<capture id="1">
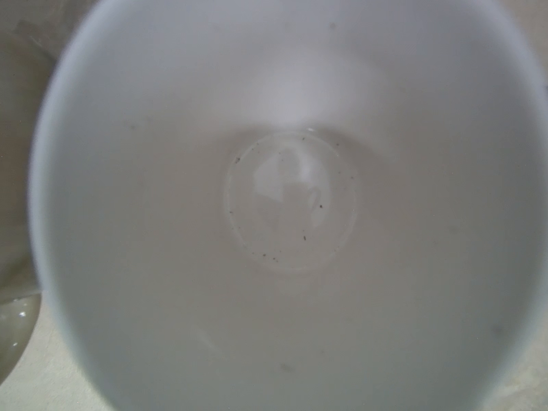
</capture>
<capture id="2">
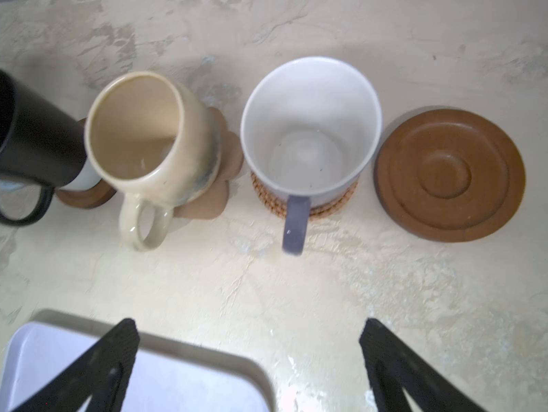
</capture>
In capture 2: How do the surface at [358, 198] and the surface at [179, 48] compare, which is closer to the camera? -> surface at [358, 198]
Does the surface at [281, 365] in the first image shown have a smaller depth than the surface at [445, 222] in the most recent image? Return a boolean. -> True
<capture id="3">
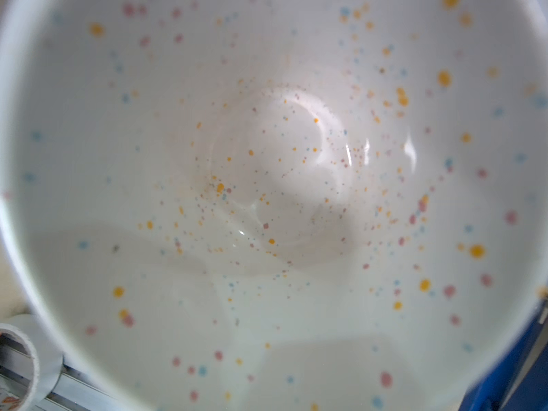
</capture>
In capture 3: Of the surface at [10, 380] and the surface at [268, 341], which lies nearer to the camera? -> surface at [268, 341]
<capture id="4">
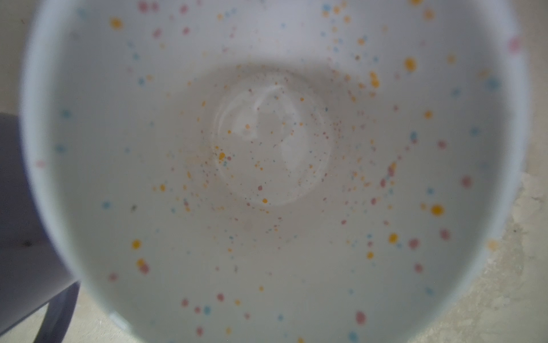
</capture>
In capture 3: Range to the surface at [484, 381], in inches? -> 7.0
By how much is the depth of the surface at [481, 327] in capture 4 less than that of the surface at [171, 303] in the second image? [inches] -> 2.9
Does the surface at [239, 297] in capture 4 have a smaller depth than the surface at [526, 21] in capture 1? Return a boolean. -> True
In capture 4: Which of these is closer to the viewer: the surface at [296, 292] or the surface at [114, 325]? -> surface at [296, 292]
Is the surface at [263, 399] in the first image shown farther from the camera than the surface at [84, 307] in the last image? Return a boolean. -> False
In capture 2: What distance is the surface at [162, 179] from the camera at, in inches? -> 6.3
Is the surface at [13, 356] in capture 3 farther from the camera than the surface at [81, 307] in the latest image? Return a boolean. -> True
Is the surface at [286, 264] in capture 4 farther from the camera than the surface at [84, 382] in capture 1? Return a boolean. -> False
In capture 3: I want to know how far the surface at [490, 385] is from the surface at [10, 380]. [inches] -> 19.0
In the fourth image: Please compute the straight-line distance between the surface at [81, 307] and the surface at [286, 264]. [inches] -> 7.1
